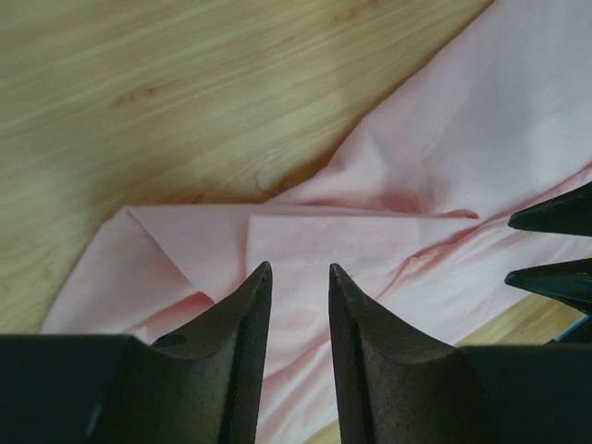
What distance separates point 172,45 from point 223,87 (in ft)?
0.106

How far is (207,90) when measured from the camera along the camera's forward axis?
199 mm

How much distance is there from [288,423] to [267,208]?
0.628 ft

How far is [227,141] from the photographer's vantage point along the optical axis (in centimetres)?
21.3

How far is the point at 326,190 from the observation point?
23.2 cm

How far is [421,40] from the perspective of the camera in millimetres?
241

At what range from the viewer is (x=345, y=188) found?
0.239m

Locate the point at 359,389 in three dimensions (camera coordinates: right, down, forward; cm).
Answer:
(1.2, 3.4, 7.3)

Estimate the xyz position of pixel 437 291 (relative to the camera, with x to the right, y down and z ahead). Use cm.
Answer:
(12.5, 6.2, 33.4)

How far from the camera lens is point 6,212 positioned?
0.180m

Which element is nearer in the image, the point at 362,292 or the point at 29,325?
the point at 362,292

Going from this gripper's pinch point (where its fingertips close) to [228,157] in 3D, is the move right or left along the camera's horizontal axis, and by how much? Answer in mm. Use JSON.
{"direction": "left", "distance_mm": 43}

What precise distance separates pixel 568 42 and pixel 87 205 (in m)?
0.377

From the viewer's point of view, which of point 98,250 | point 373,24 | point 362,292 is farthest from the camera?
point 373,24

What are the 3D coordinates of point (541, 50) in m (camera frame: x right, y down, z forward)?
(0.192, -0.140, 0.285)

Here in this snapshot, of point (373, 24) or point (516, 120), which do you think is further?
point (516, 120)

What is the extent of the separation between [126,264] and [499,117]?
298 mm

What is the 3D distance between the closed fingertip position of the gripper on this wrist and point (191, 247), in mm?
81

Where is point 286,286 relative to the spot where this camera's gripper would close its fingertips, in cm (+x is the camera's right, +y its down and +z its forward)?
(-0.8, 1.5, 5.9)

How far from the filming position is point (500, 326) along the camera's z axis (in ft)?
1.322

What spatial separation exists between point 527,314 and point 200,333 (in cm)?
45.0

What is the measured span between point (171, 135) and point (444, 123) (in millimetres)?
194

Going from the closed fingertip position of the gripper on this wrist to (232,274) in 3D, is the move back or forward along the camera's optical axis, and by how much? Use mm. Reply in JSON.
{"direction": "forward", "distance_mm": 52}

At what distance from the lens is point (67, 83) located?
17.3cm

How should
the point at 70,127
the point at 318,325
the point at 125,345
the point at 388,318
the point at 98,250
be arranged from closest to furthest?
the point at 125,345, the point at 388,318, the point at 70,127, the point at 98,250, the point at 318,325

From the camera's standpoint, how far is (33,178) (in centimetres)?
18.0

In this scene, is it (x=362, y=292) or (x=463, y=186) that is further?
(x=463, y=186)
